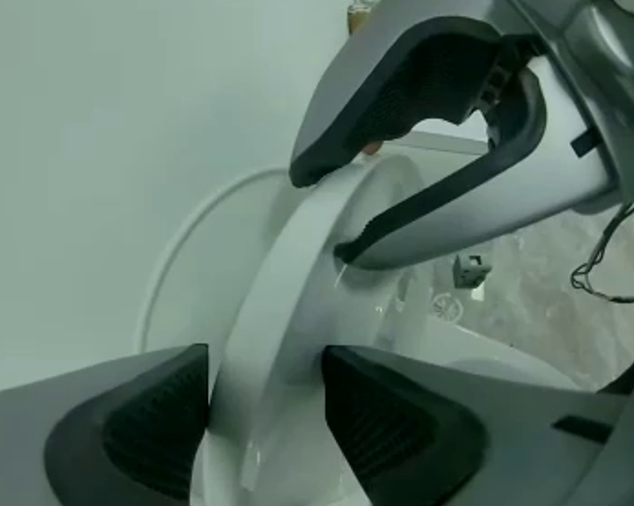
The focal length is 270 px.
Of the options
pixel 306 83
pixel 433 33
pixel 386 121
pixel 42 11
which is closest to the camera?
pixel 433 33

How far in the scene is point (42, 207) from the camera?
22.9 centimetres

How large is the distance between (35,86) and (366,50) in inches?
14.03

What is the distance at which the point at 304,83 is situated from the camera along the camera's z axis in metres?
0.770

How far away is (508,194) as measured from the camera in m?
0.070

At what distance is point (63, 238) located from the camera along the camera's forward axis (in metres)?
0.264

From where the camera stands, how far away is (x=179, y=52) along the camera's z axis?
340mm

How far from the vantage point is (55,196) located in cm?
24.1

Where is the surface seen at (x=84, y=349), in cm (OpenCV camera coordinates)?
(-34.3, 16.2, 32.7)

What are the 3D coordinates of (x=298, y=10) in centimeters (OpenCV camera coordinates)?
(-2.8, -70.8, 62.5)

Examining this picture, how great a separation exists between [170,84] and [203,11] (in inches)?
6.46

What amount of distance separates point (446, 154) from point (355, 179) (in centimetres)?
75.4

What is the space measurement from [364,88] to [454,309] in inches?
35.47

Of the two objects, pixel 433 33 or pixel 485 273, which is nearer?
pixel 433 33

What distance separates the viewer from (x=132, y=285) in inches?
15.36

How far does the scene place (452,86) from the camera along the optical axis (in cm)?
10.8

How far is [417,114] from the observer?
12.4 centimetres

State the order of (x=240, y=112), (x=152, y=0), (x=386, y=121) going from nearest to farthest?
(x=386, y=121) < (x=152, y=0) < (x=240, y=112)

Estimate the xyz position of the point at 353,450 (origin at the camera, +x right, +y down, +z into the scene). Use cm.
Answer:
(1.4, 6.8, 8.8)

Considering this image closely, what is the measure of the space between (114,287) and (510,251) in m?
1.181

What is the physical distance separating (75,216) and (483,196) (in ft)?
1.348

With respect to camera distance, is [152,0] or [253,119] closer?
[152,0]
